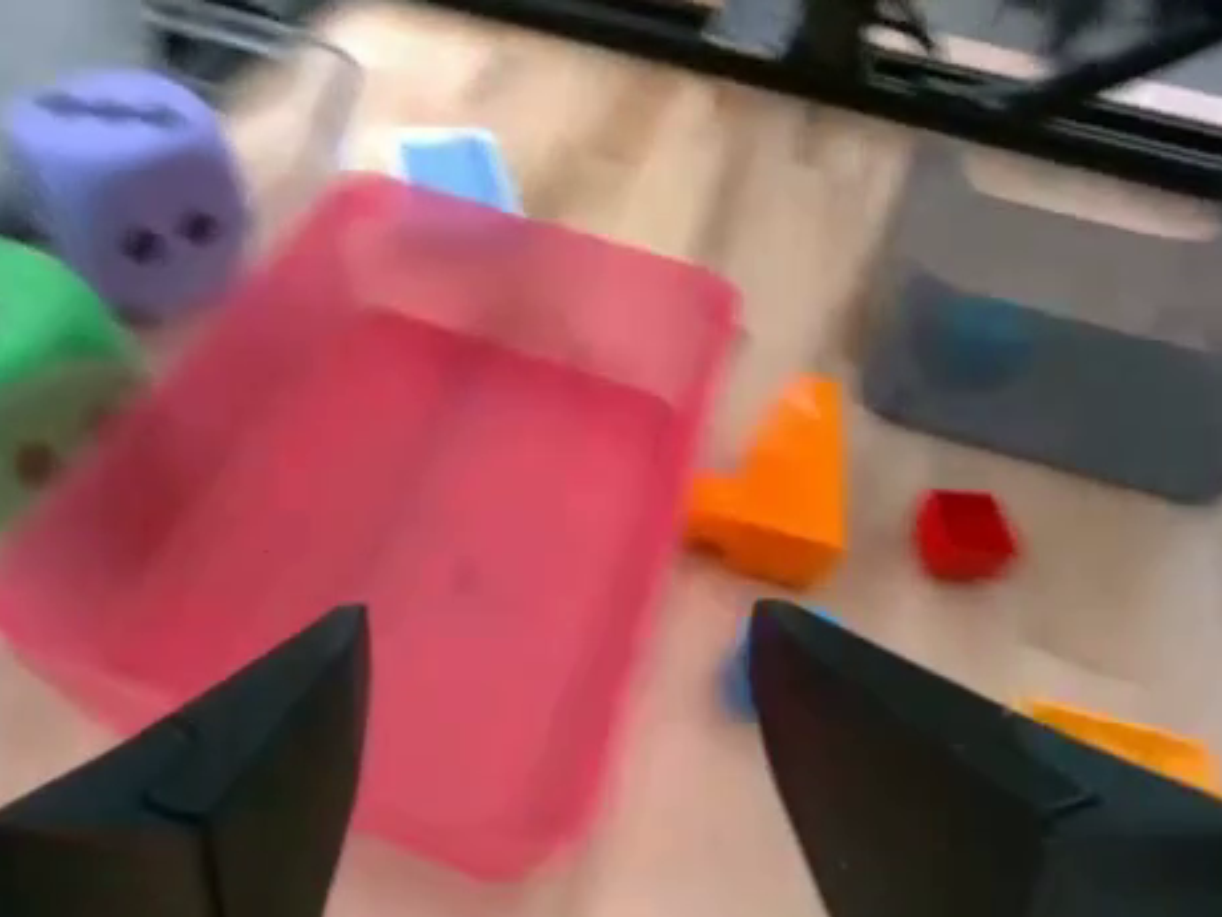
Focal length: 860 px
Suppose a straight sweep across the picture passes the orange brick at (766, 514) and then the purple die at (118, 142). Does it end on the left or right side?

left

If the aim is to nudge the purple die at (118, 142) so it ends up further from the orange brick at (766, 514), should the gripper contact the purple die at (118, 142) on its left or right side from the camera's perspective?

right

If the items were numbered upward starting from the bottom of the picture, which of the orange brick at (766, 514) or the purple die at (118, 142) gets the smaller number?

the orange brick

